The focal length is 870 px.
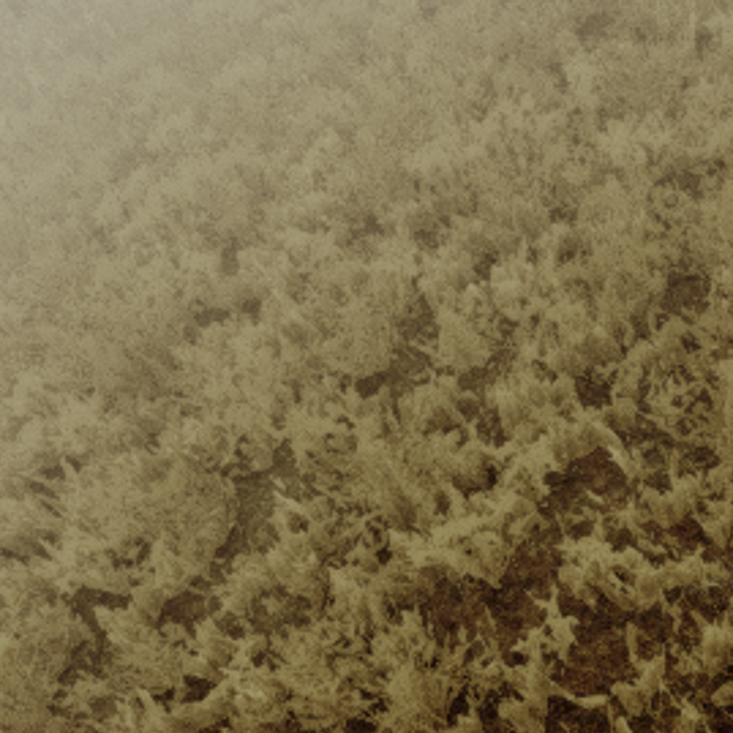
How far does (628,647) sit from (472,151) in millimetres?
3562

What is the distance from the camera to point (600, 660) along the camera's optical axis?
404cm

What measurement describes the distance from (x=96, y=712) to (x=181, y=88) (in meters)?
5.91

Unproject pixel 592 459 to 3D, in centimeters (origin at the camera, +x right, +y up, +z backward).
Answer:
(127, -51, -475)

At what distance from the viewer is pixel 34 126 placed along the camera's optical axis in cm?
1044

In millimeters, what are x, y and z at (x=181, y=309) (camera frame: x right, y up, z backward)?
(-1366, 444, -6720)

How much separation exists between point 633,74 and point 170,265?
3.76 metres

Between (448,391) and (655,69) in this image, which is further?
(655,69)

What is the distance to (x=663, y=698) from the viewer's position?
12.5 feet

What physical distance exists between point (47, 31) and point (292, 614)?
908 centimetres

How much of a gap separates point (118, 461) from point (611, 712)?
139 inches

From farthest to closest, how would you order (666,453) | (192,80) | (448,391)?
(192,80)
(448,391)
(666,453)

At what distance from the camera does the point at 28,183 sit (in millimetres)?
8895

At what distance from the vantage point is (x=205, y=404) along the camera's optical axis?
19.0ft

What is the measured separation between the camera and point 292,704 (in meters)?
4.15

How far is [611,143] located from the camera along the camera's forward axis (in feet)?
18.7

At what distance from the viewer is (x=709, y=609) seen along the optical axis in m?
3.97

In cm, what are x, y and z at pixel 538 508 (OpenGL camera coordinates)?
(95, -76, -470)

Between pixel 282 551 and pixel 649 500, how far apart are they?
6.56ft

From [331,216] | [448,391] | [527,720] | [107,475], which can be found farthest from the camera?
[331,216]

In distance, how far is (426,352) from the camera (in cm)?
539

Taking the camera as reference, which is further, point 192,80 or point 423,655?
point 192,80
